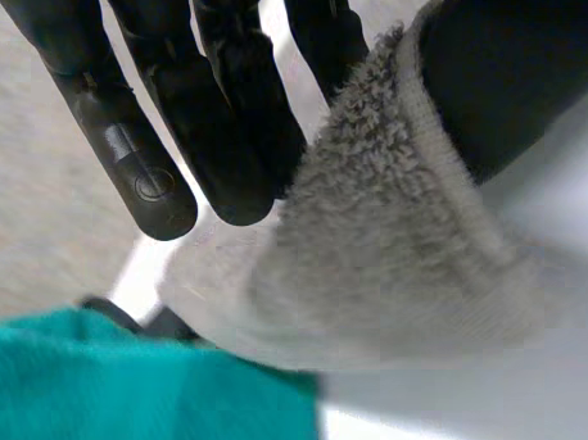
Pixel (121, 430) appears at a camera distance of 8 in.
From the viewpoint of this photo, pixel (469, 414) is 7 in away.
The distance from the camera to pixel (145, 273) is 20 in.
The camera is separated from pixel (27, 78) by 21 in.
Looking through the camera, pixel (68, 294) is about 22 in away.
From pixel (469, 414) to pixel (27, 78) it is 21 in.
